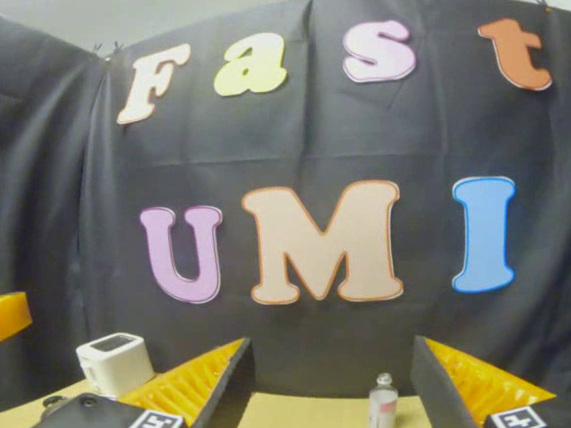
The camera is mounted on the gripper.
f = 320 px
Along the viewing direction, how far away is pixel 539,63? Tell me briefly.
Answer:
Estimated at 57.9 cm.
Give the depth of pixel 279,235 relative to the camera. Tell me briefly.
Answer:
77.5 cm.
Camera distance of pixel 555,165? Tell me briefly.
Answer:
Roughly 58.1 cm.
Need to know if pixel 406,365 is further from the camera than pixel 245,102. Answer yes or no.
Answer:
No
